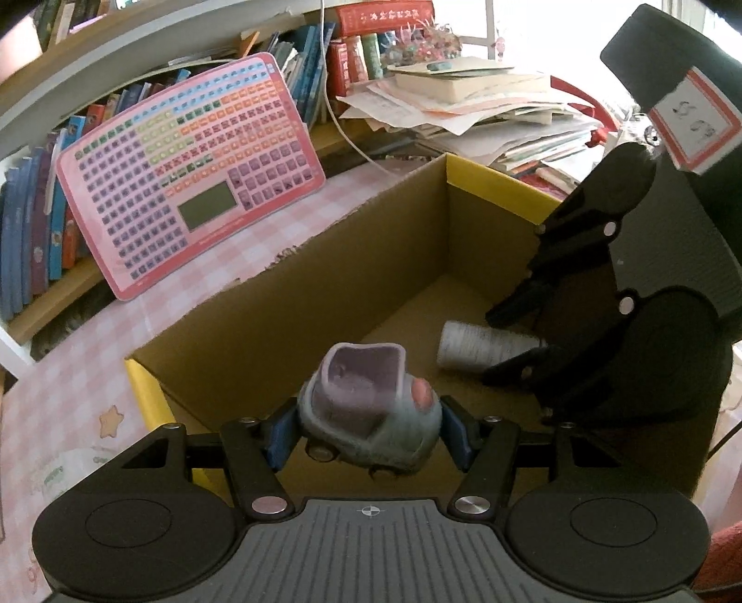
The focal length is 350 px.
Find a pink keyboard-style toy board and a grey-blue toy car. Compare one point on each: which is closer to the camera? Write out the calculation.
Pink keyboard-style toy board: at (186, 171), depth ≈ 34.7 cm
Grey-blue toy car: at (371, 418), depth ≈ 11.8 cm
Compare the depths: 11.8 < 34.7
Closer: grey-blue toy car
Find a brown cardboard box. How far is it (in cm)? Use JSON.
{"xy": [371, 260], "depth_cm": 23.2}
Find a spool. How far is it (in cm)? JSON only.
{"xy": [482, 348], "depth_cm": 22.0}
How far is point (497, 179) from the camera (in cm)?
21.0
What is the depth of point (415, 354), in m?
0.257
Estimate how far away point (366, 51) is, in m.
0.494
